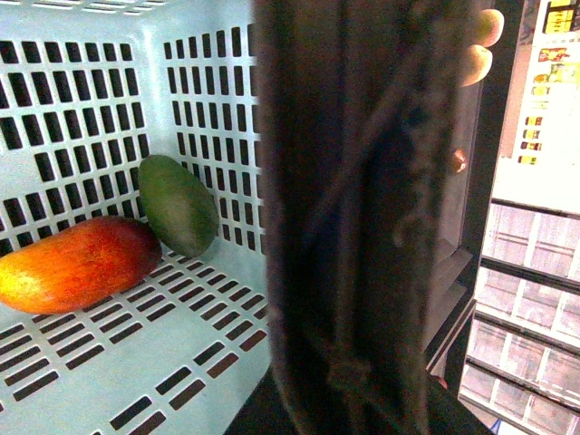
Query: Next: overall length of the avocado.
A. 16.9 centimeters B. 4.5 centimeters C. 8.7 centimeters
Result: C. 8.7 centimeters
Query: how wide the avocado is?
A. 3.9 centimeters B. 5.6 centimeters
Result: B. 5.6 centimeters
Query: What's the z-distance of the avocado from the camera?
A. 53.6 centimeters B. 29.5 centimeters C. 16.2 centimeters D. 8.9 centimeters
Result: B. 29.5 centimeters
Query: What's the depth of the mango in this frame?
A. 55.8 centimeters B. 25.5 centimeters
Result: B. 25.5 centimeters
